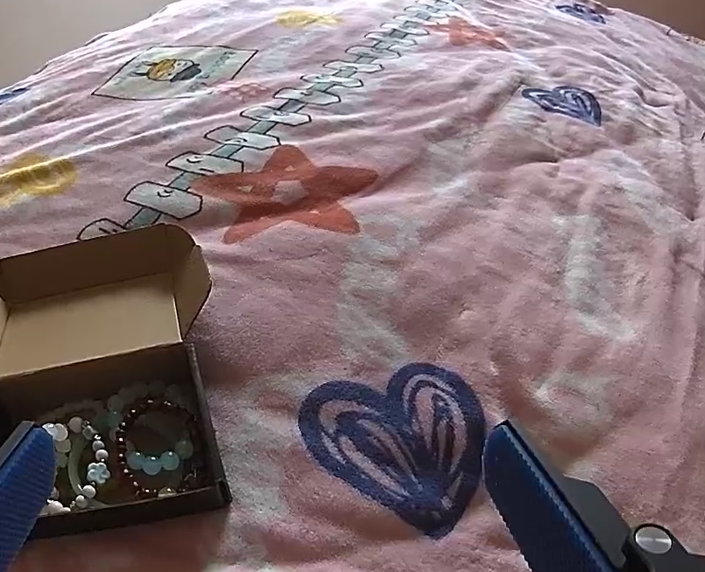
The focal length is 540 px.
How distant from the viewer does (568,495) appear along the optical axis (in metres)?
0.095

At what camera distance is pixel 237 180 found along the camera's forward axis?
0.511m

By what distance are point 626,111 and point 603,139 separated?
0.113m

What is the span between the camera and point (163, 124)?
23.43 inches

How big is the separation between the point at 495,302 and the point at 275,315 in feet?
0.559

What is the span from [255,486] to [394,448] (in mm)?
89

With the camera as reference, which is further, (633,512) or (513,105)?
(513,105)

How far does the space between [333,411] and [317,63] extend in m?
0.553

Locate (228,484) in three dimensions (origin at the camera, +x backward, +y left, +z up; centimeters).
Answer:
(-28.4, 6.7, -11.3)

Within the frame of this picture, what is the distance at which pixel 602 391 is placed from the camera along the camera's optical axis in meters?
0.354

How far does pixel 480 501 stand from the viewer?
1.025ft

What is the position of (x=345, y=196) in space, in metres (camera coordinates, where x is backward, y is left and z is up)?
(-0.507, 0.006, 0.085)

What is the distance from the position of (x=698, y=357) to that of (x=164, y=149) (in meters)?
0.562

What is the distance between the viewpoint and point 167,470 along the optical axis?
0.970 ft

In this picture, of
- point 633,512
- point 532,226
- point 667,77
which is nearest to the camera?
point 633,512

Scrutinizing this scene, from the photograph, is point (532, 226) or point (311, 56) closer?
point (532, 226)

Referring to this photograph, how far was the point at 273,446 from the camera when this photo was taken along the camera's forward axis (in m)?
0.327

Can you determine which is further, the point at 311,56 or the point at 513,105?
the point at 311,56

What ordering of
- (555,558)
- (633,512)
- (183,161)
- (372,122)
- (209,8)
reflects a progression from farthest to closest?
1. (209,8)
2. (372,122)
3. (183,161)
4. (633,512)
5. (555,558)

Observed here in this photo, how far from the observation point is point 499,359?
0.375m

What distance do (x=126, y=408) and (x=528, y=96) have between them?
64.1 centimetres

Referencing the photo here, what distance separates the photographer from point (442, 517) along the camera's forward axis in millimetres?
303

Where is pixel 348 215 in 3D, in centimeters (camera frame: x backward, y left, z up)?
(-48.1, 0.3, 6.3)
